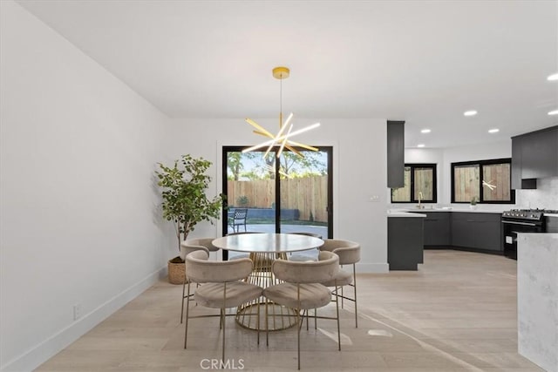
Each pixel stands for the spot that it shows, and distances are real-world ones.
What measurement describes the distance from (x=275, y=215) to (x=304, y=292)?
261cm

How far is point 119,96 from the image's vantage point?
10.9 feet

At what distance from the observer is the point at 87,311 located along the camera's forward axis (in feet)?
9.04

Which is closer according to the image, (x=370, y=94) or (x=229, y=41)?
(x=229, y=41)

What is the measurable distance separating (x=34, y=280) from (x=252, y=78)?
2594 millimetres

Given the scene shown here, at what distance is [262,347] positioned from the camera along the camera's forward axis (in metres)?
2.48

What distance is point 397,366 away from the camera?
223 cm

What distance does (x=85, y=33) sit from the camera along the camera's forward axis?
2377 mm

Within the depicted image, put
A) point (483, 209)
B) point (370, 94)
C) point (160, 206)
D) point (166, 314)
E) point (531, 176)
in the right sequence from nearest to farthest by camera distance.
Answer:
point (166, 314)
point (370, 94)
point (160, 206)
point (531, 176)
point (483, 209)

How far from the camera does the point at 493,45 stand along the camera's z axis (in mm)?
2500

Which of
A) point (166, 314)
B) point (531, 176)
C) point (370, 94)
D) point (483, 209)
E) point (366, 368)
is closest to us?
point (366, 368)

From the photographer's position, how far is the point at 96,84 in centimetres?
290

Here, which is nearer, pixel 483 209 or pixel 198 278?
pixel 198 278

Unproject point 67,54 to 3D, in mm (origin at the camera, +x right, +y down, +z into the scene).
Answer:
(-1784, -1111, 2508)

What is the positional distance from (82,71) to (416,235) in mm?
4987

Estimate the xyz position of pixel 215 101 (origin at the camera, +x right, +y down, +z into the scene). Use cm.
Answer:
(-85, -114, 399)

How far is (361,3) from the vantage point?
6.47 ft

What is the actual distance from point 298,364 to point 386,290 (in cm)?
217

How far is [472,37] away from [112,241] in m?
3.85

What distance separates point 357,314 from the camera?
3.08 meters

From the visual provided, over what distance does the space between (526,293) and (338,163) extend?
9.75 feet

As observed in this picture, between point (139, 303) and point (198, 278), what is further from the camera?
point (139, 303)

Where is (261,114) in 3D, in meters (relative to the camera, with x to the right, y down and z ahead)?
(-0.28, -1.12, 4.66)
